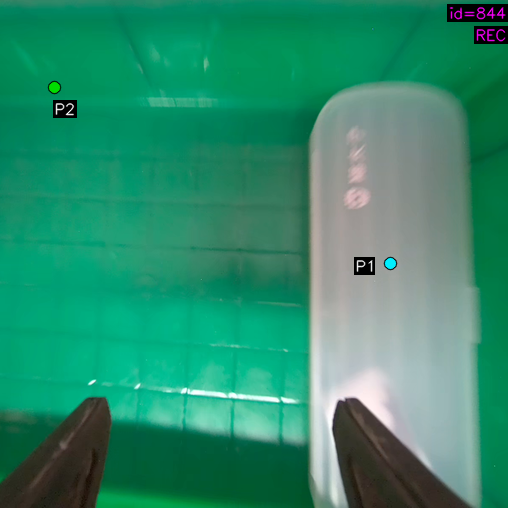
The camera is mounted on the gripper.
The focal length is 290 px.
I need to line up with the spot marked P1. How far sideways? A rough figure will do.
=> 81 mm right
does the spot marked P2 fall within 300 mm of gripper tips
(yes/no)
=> yes
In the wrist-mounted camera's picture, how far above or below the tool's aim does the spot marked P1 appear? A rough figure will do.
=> 18 mm up
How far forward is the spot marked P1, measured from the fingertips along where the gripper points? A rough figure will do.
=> ~67 mm
